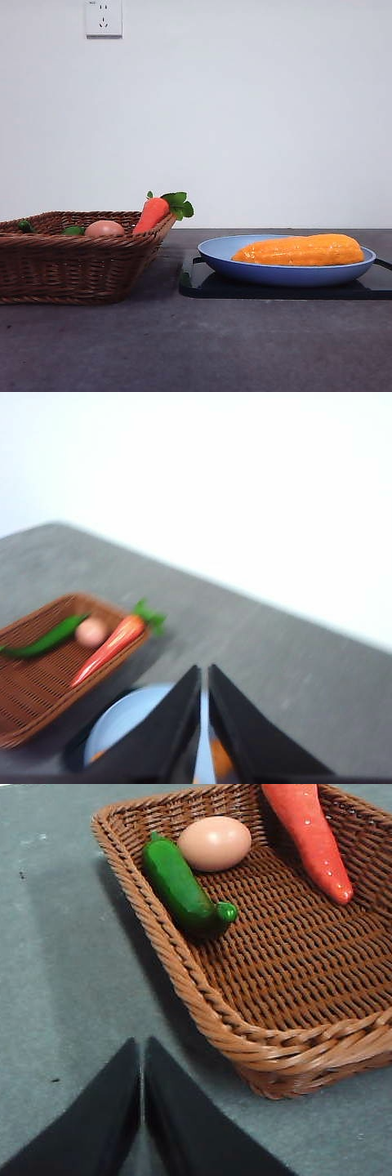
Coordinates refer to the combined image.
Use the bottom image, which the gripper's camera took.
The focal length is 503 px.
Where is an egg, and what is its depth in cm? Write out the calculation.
Location: (212, 844)
Edges: (201, 818), (231, 866)
Size in the image = √((231 - 201)² + (866 - 818)²) = 57 px
Physical size ≈ 4.5 cm
Distance = focal length · physical size / size in the image = 503 · 4.5 / 57 = 39.7 cm
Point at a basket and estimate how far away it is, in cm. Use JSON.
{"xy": [223, 1018], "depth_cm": 20.6}
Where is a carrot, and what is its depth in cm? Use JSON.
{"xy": [311, 824], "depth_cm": 37.7}
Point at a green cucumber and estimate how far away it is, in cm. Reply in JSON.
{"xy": [181, 888], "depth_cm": 34.8}
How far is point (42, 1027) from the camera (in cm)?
30.3
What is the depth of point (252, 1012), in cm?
28.2
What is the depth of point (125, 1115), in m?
0.095
